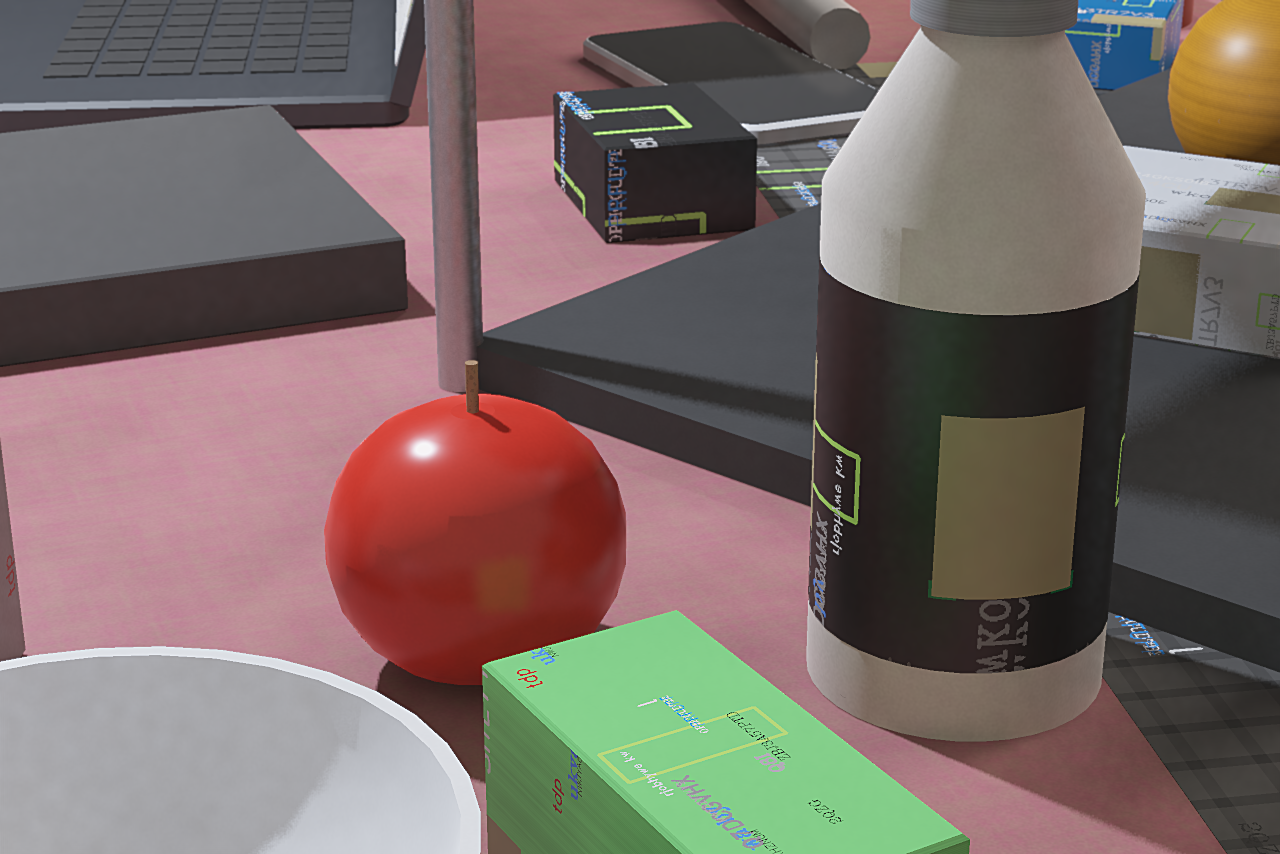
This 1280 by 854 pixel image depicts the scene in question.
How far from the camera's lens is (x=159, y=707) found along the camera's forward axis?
392 millimetres

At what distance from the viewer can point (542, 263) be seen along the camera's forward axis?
697mm

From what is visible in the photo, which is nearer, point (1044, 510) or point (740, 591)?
point (1044, 510)

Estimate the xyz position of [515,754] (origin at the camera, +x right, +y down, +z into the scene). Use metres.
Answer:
(-0.020, 0.054, 0.377)

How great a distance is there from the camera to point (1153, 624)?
0.48m

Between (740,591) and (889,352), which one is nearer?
(889,352)

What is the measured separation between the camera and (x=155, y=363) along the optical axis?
24.49 inches

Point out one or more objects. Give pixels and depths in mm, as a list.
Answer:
- phone [740,78]: 864 mm

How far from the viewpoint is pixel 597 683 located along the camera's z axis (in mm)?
375

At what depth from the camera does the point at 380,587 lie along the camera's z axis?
437 millimetres

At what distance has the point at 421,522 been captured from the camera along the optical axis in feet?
1.42

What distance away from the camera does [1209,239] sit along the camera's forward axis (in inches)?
23.17

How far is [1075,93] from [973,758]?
0.414 ft

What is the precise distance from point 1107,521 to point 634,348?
188 millimetres

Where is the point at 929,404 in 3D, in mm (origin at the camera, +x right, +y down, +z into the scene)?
(52, -4, 417)

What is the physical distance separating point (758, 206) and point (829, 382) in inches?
12.63

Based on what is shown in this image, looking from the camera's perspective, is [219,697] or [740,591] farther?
[740,591]

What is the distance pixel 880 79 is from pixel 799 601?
1.440ft
